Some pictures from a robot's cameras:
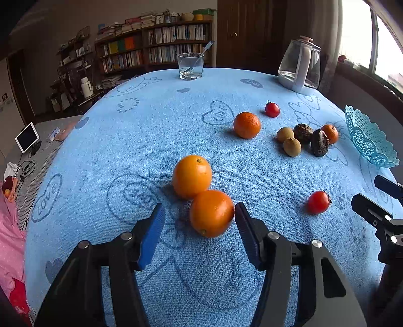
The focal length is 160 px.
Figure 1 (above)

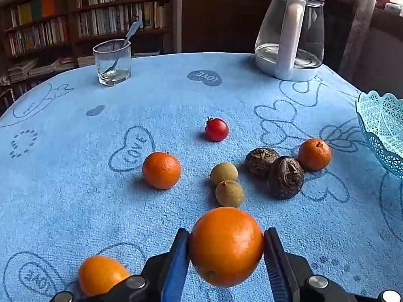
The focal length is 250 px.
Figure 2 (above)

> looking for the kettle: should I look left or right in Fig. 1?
right
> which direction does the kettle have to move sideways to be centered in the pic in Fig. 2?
left
